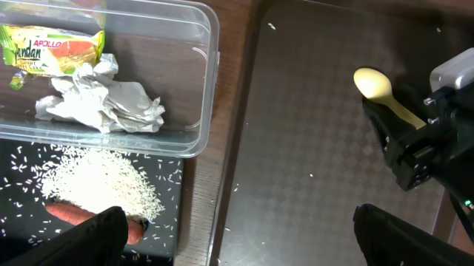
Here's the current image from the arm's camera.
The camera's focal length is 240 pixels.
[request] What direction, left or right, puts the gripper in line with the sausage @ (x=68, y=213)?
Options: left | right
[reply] left
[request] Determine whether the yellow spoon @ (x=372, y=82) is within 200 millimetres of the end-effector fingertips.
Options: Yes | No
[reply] No
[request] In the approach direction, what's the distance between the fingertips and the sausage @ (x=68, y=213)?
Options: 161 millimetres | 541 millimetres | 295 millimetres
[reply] 161 millimetres
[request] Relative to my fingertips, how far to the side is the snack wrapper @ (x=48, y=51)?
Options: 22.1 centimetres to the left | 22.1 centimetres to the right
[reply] 22.1 centimetres to the left
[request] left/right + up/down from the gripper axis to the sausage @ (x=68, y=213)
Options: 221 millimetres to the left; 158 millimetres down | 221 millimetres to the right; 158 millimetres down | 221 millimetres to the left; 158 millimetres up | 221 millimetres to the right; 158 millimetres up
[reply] 221 millimetres to the left; 158 millimetres down
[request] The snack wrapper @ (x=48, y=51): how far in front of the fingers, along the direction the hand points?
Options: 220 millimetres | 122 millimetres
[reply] 220 millimetres
